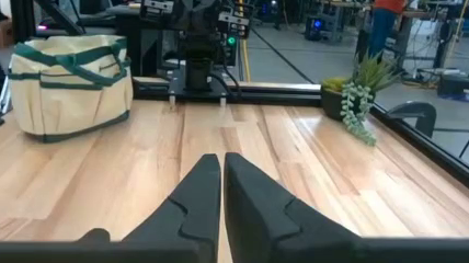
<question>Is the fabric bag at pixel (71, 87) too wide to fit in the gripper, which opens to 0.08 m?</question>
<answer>Yep.</answer>
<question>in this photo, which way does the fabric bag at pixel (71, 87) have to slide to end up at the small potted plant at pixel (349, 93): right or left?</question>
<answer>Right.</answer>
